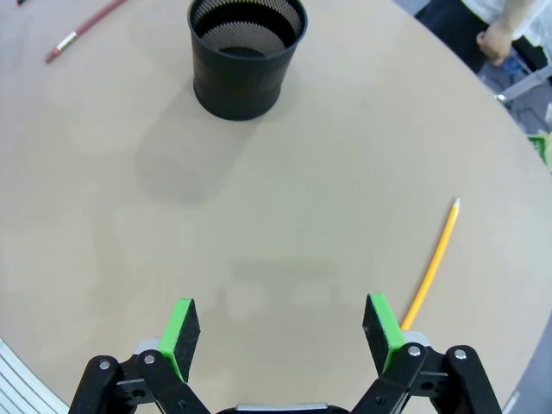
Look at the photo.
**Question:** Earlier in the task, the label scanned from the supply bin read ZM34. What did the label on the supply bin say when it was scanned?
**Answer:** ZM34

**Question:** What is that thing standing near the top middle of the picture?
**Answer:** It is a round black mesh cup.

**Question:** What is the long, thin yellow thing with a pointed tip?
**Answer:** A yellow pencil

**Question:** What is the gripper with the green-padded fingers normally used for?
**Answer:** It is used for grasping and holding objects.

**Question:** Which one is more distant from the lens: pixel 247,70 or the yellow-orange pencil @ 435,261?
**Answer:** yellow-orange pencil @ 435,261

